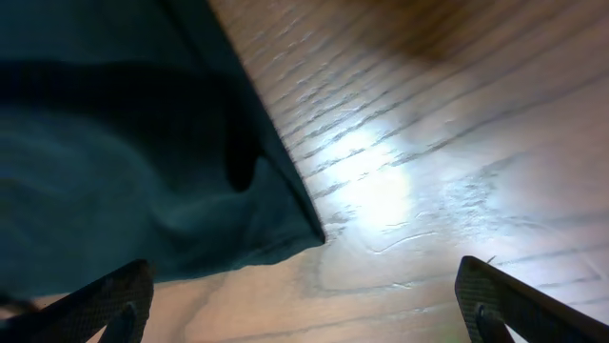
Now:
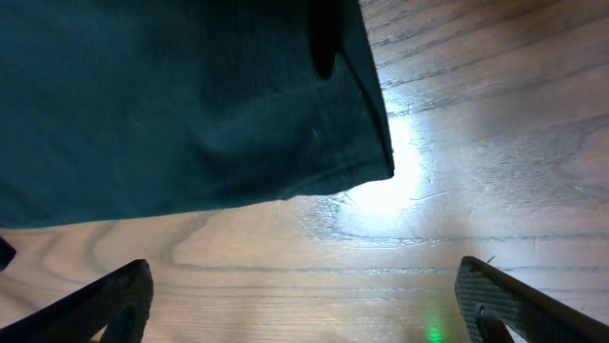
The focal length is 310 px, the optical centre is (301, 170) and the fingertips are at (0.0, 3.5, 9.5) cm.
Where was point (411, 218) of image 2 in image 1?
[383, 267]
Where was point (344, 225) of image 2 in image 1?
[328, 282]
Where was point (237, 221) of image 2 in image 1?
[234, 295]
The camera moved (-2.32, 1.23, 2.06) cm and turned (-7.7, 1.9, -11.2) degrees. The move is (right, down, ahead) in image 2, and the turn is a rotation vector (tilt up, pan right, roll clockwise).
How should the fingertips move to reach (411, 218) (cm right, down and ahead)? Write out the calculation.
In image 1: (383, 267)
Lens distortion: small
With the camera's turn undone = (383, 267) rotated by (7.7, -1.9, 11.2) degrees = (354, 235)
Parallax in x = 354 - 411 = -57 px
Pixels from centre = 354 - 301 = 53 px
Depth = (focal length * move right - pixels from centre * move ahead) / parallax = (310 * (-2.32) - 53 * 2.06) / (-57) = (-719.2 - 109.18) / (-57) = -828.38 / (-57) = 14.5 cm
Right of the camera = (x - centre x) * depth / focal length = (411 - 301) * 14.5 / 310 = 5.1 cm
Down from the camera = (y - centre y) * depth / focal length = (218 - 170) * 14.5 / 310 = 2.2 cm
From the fingertips = (right, down, depth) - fingertips = (5.1, 2.2, 14.5) - (0.0, 3.5, 9.5) = (5.1, -1.3, 5.0) cm
Between the fingers? no
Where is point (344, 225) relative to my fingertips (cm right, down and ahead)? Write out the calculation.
In image 1: (328, 282)
Lens distortion: small
With the camera's turn undone = (328, 282) rotated by (7.7, -1.9, 11.2) degrees = (299, 239)
Parallax in x = 299 - 344 = -45 px
Pixels from centre = 299 - 301 = -2 px
Depth = (focal length * move right - pixels from centre * move ahead) / parallax = (310 * (-2.32) - (-2) * 2.06) / (-45) = (-719.2 - (-4.12)) / (-45) = -715.08 / (-45) = 15.9 cm
Right of the camera = (x - centre x) * depth / focal length = (344 - 301) * 15.9 / 310 = 2.2 cm
Down from the camera = (y - centre y) * depth / focal length = (225 - 170) * 15.9 / 310 = 2.8 cm
From the fingertips = (right, down, depth) - fingertips = (2.2, 2.8, 15.9) - (0.0, 3.5, 9.5) = (2.2, -0.7, 6.4) cm
Between the fingers? no
